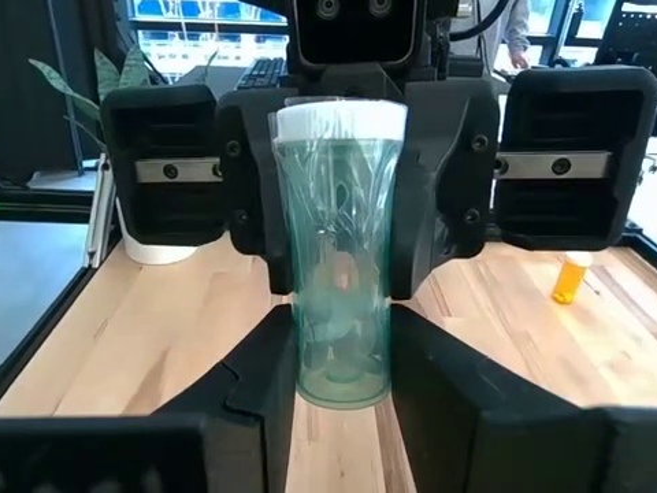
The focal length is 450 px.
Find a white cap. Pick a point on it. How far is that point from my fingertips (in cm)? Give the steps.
Where the fingertips would meet: pixel (345, 322), depth ≈ 10.9 cm
White cap: pixel (349, 118), depth ≈ 8.6 cm
Forward = object depth - fingertip depth = 8.6 - 10.9 = -2.3 cm
Right of the fingertips ≈ -0.1 cm
Down from the fingertips ≈ -4.3 cm
Distance = √(forward² + right² + down²) = √((-2.3)² + (-0.1)² + (-4.3)²) = 4.9 cm
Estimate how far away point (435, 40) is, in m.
0.171
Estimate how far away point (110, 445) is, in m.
0.035
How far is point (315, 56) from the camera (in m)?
0.172
